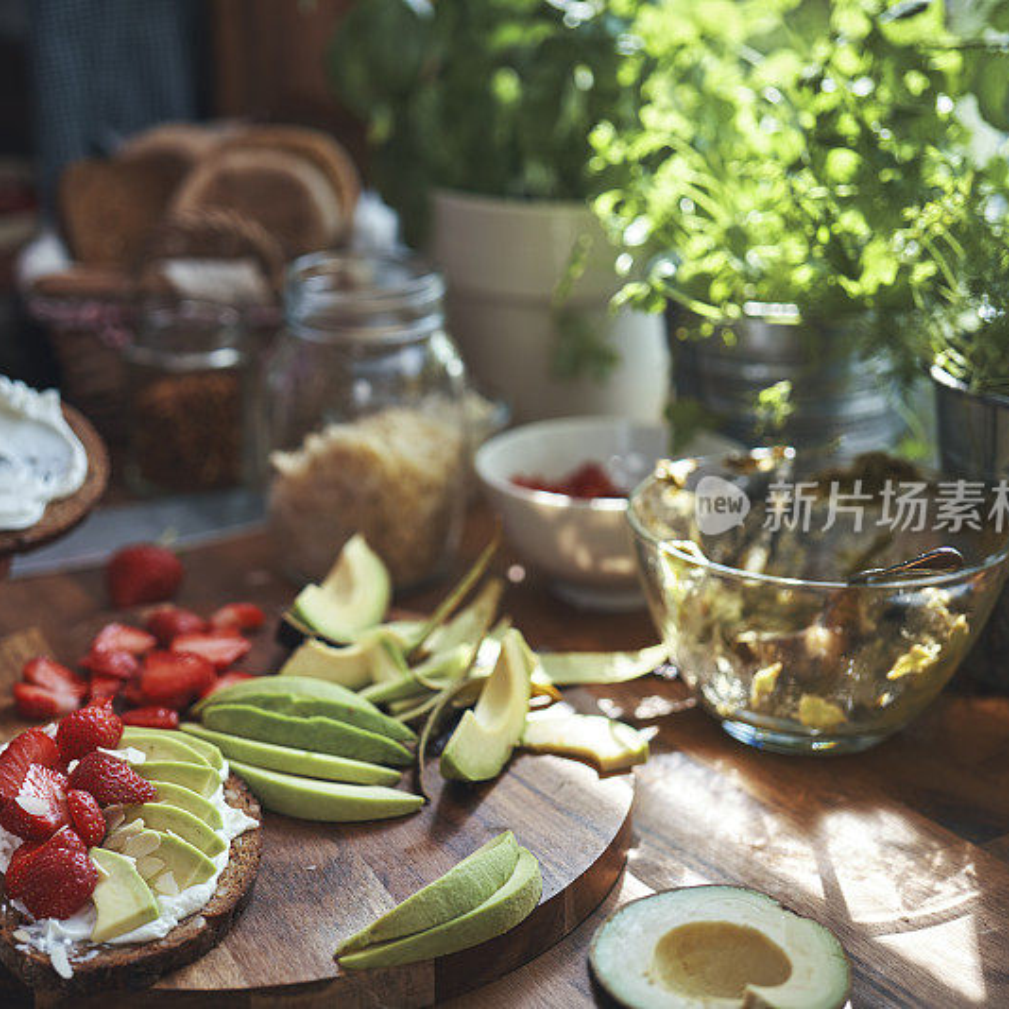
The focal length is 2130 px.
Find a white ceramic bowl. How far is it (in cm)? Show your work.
Pixel: (567, 520)
Opposite edges: (554, 420), (599, 609)
Apparent span = √((599 - 554)² + (609 - 420)²) = 194 px
Real span ≈ 9.0 cm
Distance = focal length · real span / apparent span = 2130 · 9.0 / 194 = 98.8 cm
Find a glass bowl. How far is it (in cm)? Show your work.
Pixel: (813, 592)
Opposite edges: (639, 562), (983, 618)
Apparent span = √((983 - 639)² + (618 - 562)²) = 349 px
Real span ≈ 14.0 cm
Distance = focal length · real span / apparent span = 2130 · 14.0 / 349 = 85.4 cm
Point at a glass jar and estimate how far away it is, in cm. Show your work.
Pixel: (365, 418)
Opposite edges: (358, 256), (395, 584)
Apparent span = √((395 - 358)² + (584 - 256)²) = 330 px
Real span ≈ 15.9 cm
Distance = focal length · real span / apparent span = 2130 · 15.9 / 330 = 102.6 cm
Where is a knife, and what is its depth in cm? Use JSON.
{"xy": [51, 558], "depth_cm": 105.6}
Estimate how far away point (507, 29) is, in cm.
108.9
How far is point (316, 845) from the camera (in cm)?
79.8
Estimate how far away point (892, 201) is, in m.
0.876
